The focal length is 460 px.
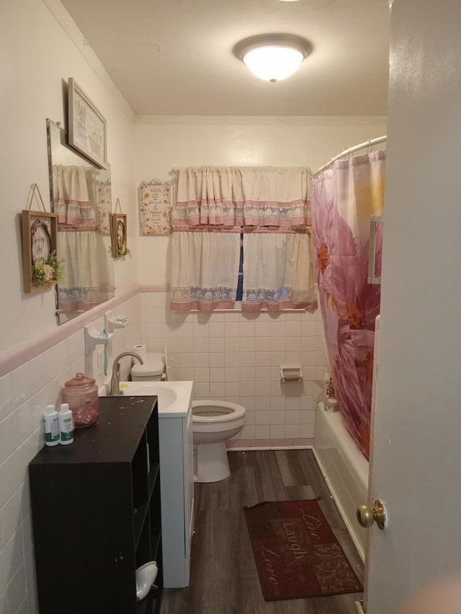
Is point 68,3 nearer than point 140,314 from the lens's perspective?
Yes

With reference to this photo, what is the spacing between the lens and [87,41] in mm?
2035

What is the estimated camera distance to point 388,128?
1014 millimetres

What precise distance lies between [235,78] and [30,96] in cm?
138

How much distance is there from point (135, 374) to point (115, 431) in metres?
1.28

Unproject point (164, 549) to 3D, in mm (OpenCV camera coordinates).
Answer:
(-311, 1145, 2148)

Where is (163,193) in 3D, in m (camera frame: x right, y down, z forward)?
(-0.49, -0.82, 3.31)

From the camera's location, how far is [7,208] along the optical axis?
132 cm

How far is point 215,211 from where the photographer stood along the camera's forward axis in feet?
10.6

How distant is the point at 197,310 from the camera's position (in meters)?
3.41

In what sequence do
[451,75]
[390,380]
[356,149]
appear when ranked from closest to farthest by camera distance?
1. [451,75]
2. [390,380]
3. [356,149]

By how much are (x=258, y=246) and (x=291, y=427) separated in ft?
4.68

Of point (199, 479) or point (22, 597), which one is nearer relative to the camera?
point (22, 597)

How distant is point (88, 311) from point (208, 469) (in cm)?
156

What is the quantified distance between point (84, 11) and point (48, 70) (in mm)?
359

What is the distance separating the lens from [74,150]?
6.15 feet

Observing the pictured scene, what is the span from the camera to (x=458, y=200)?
73 centimetres

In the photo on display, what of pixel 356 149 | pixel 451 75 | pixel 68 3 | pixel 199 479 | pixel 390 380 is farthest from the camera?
pixel 199 479

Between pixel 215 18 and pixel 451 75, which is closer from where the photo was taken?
pixel 451 75

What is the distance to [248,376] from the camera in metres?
3.50

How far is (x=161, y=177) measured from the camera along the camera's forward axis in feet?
10.8

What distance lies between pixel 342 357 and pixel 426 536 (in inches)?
70.3

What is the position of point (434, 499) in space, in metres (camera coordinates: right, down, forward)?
(0.36, 0.34, 0.80)
